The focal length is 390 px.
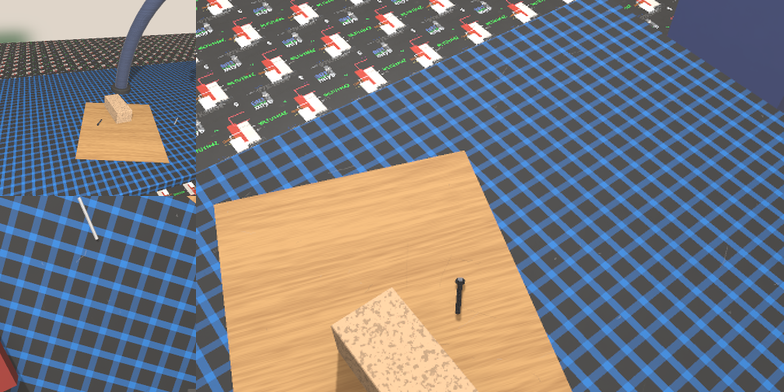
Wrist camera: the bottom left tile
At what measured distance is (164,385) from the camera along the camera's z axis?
427 millimetres

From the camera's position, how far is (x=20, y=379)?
1.323 ft

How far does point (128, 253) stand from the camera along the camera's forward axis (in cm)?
40.8

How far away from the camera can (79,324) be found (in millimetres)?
407

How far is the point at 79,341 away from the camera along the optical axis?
40.9 centimetres

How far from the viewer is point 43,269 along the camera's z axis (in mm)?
397

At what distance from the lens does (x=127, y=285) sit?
1.347 ft
